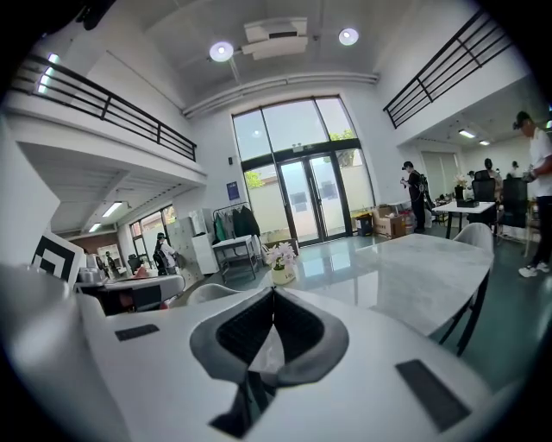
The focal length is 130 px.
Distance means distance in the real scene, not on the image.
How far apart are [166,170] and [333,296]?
291.6cm

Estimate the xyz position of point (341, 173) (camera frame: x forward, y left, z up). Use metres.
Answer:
(3.161, -1.790, 1.355)

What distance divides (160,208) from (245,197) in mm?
3134

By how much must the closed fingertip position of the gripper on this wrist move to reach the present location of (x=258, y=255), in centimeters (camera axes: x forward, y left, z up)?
(287.1, 39.3, -68.7)

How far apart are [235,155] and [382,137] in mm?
4075

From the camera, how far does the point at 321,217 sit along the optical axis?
3281 millimetres

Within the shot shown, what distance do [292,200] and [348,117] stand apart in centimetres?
310.1

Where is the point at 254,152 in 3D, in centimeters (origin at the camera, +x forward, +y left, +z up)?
(324.6, 58.1, 194.9)

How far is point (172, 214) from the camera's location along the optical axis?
3511 millimetres

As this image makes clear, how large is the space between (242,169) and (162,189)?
7.876ft

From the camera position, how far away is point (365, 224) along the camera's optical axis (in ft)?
9.584

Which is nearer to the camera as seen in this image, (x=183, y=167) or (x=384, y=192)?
(x=183, y=167)

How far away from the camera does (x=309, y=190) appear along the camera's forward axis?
325.7 centimetres

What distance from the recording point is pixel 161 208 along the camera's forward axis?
11.598 feet

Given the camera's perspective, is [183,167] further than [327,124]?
No

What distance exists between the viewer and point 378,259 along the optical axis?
1.887ft

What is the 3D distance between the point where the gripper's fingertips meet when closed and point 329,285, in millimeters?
515

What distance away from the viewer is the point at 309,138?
3.112 metres

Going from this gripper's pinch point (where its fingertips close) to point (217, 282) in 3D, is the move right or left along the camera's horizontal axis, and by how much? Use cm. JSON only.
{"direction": "left", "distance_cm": 113.3}

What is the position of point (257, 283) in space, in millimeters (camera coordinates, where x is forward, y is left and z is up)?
(2017, 294, -971)

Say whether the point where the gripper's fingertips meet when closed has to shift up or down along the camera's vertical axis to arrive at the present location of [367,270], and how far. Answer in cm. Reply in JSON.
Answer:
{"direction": "down", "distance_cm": 16.5}

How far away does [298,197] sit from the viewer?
330.1cm

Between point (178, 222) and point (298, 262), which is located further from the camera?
point (178, 222)

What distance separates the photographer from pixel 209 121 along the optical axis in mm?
2981

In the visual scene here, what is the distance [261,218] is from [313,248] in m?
1.528
